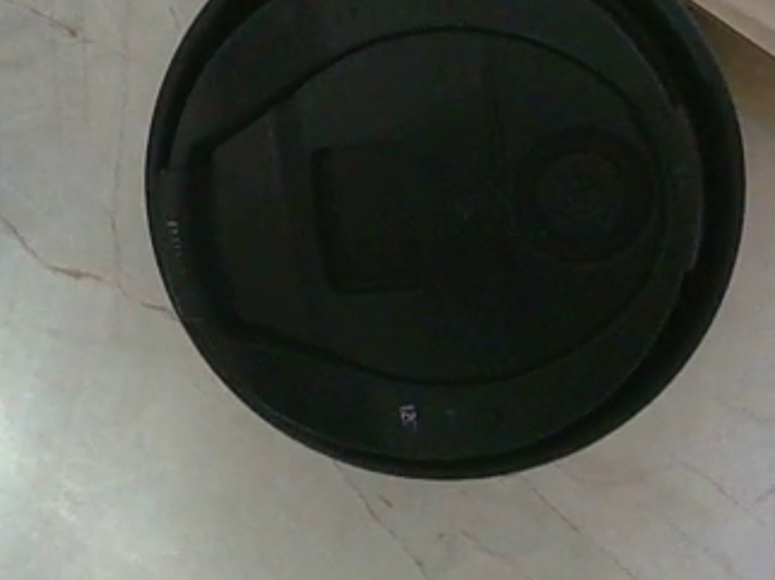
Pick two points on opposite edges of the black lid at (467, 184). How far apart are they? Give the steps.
True size ≈ 8.4 cm
Opposite edges: (148, 184), (742, 184)
Size in the image = 742 − 148 = 594 px
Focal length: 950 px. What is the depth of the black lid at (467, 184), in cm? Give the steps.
Depth = focal length × true size / size in the image = 950 × 8.4 / 594 = 13.4 cm
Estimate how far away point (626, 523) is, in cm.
20.6
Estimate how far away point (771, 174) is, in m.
0.202
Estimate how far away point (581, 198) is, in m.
0.126
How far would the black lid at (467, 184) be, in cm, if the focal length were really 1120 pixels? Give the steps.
Depth = focal length × true size / size in the image = 1120 × 8.4 / 594 = 15.8 cm
